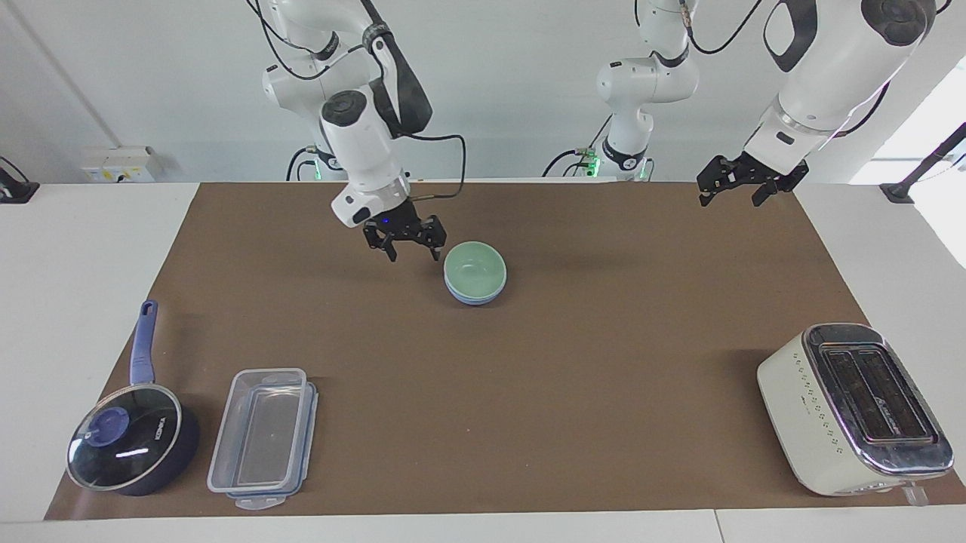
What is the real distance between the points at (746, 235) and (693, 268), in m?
0.196
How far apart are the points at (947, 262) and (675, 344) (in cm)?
77.6
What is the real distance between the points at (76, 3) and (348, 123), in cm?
143.7
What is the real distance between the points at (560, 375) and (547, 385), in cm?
3.5
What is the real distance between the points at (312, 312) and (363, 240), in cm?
21.8
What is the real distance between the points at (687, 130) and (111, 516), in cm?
209.8
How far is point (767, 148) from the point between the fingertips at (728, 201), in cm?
20.7
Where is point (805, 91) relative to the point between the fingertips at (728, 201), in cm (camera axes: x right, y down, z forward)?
-3.0, -9.7, -23.0
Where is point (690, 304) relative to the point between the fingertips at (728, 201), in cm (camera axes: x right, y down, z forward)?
4.7, 19.1, 25.1
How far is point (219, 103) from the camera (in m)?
1.708
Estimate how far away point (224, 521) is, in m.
0.770
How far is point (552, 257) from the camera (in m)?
1.107
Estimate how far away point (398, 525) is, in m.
0.772
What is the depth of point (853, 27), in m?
0.489
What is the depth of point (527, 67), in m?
1.655
